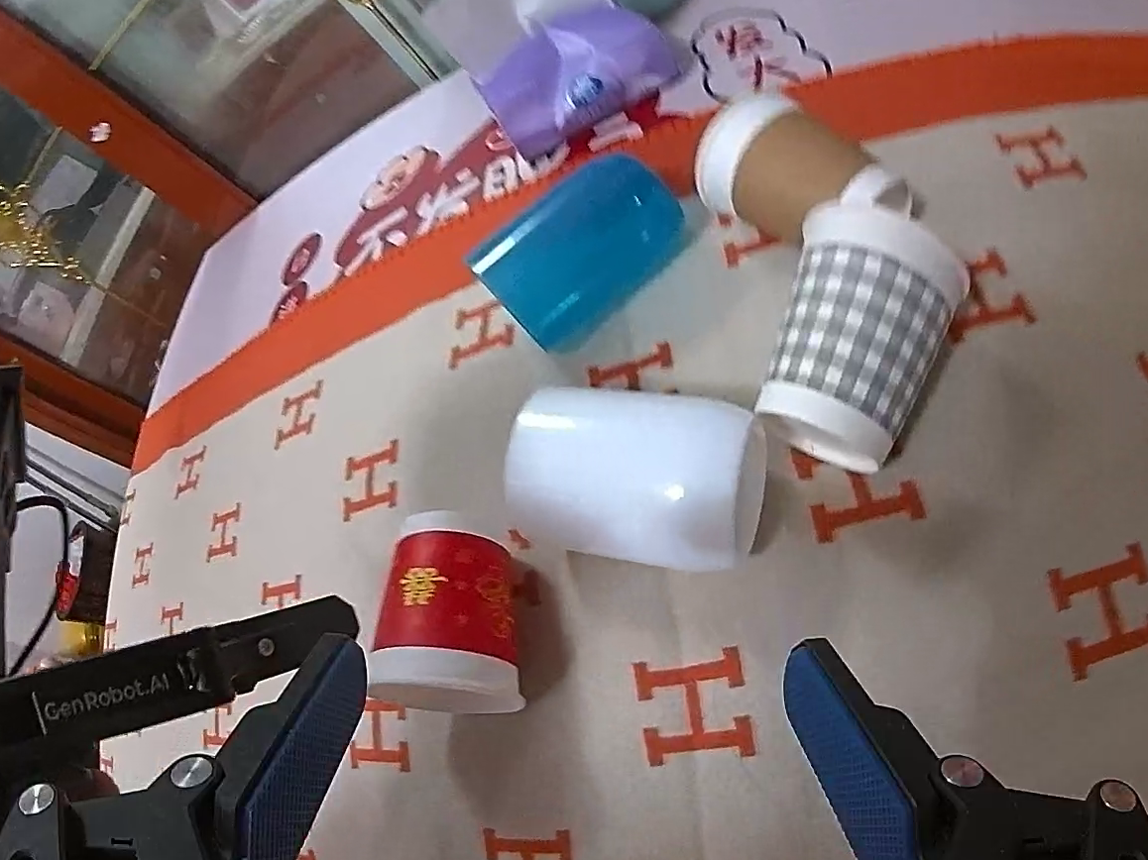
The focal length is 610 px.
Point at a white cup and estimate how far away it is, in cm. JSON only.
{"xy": [644, 478], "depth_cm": 21.7}
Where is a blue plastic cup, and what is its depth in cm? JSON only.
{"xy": [578, 255], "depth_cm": 28.9}
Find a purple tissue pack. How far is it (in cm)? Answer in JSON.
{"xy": [584, 66], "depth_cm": 35.4}
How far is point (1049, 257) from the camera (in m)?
0.213
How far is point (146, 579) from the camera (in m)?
0.493
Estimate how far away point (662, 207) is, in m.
0.286
